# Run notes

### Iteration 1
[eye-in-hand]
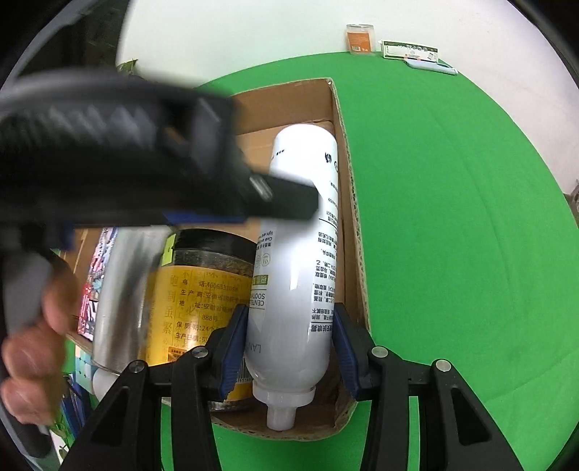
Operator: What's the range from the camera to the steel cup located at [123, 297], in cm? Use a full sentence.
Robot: The distance from the camera to the steel cup located at [123, 297] comes out to 14.9 centimetres.
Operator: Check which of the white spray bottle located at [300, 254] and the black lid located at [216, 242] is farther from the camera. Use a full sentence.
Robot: Comparing the white spray bottle located at [300, 254] with the black lid located at [216, 242], the object at greater depth is the black lid.
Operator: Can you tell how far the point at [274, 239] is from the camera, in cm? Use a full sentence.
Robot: The camera sees the point at [274, 239] at a depth of 10.6 centimetres.
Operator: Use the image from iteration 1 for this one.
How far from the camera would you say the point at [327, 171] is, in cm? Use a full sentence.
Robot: The point at [327, 171] is at a depth of 12.1 centimetres.
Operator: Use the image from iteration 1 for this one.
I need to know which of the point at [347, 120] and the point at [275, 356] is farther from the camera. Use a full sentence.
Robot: Comparing the point at [347, 120] with the point at [275, 356], the object at greater depth is the point at [347, 120].

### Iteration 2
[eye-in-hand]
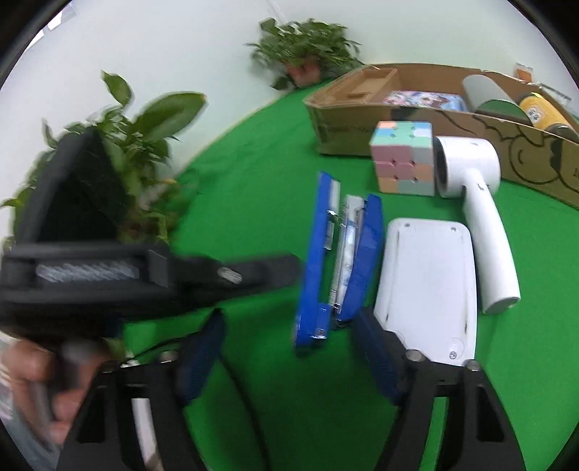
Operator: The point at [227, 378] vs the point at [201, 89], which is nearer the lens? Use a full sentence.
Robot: Comparing how far the point at [227, 378] and the point at [201, 89] are from the camera, the nearer is the point at [227, 378].
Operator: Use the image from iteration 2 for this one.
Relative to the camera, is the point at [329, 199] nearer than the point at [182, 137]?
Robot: Yes

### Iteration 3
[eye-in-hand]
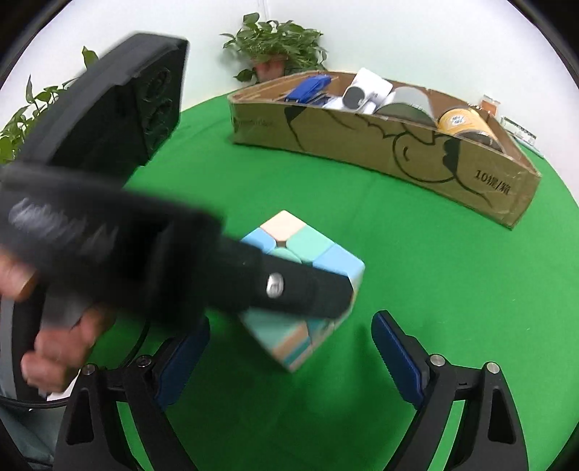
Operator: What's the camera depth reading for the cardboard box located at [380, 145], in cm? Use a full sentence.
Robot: By my estimate, the cardboard box located at [380, 145] is 19.1 centimetres from the camera.
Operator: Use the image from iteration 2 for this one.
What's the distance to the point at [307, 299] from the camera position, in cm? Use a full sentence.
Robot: The camera sees the point at [307, 299] at a depth of 14.1 centimetres.
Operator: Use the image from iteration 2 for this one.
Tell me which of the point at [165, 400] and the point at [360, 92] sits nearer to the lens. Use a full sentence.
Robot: Comparing the point at [165, 400] and the point at [360, 92], the smaller distance from the camera belongs to the point at [165, 400].
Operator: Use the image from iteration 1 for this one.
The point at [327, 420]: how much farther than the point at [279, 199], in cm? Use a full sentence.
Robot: Along the optical axis, the point at [327, 420] lies beyond the point at [279, 199] by 2.1 centimetres.
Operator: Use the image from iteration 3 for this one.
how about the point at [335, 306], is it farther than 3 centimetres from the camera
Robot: Yes
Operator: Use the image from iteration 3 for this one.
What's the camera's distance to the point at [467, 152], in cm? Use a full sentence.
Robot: The distance between the lens and the point at [467, 152] is 13.4 centimetres.
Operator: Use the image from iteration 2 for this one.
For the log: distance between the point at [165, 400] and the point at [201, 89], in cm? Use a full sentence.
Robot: The real-world distance between the point at [165, 400] and the point at [201, 89] is approximately 89.7 centimetres.
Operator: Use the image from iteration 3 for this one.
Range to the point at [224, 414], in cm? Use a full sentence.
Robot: Looking through the camera, the point at [224, 414] is about 9.9 centimetres away.
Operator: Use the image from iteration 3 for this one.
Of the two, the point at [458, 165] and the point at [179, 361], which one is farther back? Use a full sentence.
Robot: Of the point at [458, 165] and the point at [179, 361], the one farther from the camera is the point at [458, 165].
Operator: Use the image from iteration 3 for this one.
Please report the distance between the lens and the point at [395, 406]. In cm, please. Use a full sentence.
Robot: The distance between the lens and the point at [395, 406] is 9.0 centimetres.
